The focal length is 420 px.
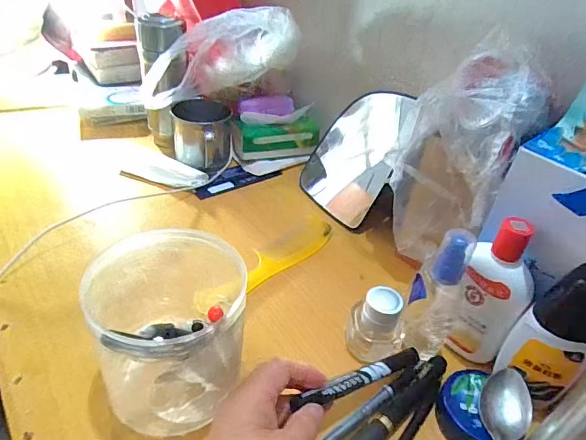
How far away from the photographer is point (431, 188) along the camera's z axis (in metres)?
0.43

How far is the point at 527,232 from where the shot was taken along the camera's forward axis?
33.3 centimetres

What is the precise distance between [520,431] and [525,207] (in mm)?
176

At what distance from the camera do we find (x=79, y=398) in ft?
1.13

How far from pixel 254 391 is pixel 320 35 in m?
0.52

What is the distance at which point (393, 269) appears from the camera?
1.675ft

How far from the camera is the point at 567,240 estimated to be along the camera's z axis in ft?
1.08

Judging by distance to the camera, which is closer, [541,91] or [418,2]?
[541,91]

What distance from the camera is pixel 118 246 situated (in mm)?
318

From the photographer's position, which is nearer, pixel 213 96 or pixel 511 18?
pixel 511 18

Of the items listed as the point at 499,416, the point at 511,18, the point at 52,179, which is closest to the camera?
the point at 499,416

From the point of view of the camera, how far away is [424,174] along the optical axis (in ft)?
1.42

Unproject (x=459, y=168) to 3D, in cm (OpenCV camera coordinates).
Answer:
(15.9, -4.9, 39.8)

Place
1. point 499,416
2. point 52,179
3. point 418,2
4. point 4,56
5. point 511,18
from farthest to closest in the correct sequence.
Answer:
point 4,56 → point 52,179 → point 418,2 → point 511,18 → point 499,416

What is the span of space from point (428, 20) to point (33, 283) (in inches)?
20.51

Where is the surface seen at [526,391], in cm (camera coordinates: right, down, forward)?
(19.0, 14.0, 34.1)

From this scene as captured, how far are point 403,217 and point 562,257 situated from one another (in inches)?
6.32

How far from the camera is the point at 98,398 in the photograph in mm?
347

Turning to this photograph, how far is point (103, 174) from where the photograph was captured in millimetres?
610

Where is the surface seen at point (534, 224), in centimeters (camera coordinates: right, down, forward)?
(20.1, 0.3, 34.8)

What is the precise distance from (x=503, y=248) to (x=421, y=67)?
26.5cm

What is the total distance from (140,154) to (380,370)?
49.1 cm

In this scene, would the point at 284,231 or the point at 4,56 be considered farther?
the point at 4,56
